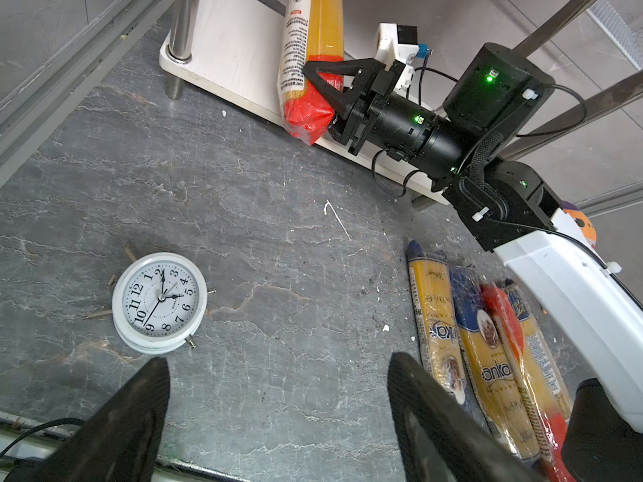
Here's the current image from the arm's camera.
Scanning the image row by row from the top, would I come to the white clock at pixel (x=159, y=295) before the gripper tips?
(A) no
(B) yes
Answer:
(B)
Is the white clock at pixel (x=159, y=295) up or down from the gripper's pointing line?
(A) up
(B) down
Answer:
(B)
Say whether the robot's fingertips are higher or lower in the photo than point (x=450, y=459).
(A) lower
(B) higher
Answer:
(B)
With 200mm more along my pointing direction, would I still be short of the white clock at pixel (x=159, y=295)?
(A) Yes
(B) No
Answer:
(B)
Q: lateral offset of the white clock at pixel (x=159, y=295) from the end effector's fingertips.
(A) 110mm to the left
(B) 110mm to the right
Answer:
(A)
